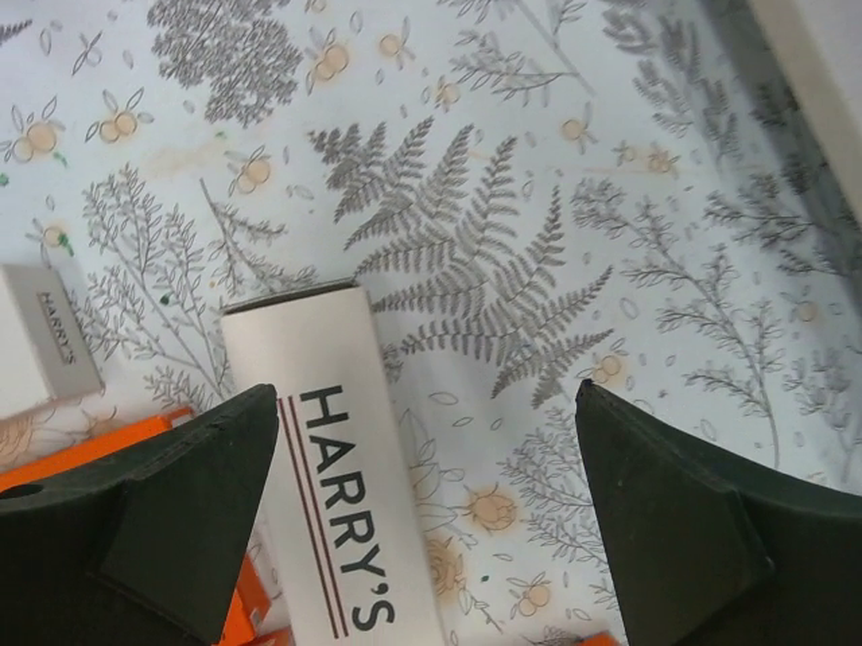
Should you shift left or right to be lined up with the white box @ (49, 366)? left
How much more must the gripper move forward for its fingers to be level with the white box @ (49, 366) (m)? 0.036 m
